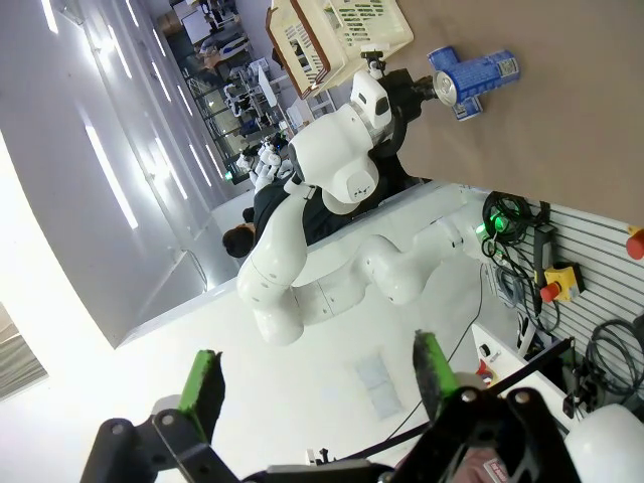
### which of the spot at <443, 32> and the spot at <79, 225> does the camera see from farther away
The spot at <79, 225>.

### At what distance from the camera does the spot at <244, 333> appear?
1.65 meters.

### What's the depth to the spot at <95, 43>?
3.65 meters.

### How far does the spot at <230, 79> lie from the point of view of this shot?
6.15 meters.

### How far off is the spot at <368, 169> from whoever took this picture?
0.58 meters.

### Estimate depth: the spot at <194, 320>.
1.66 meters.

